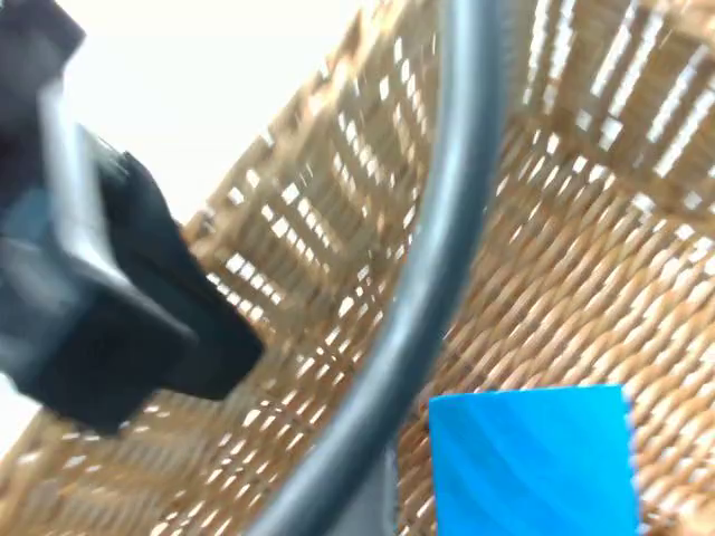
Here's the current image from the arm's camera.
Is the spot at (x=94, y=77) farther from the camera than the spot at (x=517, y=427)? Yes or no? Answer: yes
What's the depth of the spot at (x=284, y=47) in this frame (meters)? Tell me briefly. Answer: That's 0.388 m.
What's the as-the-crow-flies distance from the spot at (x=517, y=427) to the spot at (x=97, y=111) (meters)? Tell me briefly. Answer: Looks like 0.312 m.
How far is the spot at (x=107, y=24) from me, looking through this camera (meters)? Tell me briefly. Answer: About 0.404 m from the camera.
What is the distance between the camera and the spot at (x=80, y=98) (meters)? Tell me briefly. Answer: I'd say 0.385 m.
